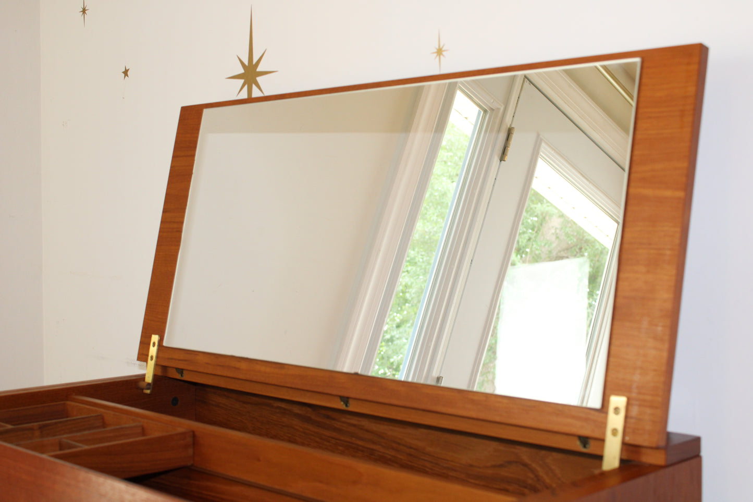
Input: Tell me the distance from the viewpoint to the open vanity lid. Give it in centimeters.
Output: roughly 114 centimetres
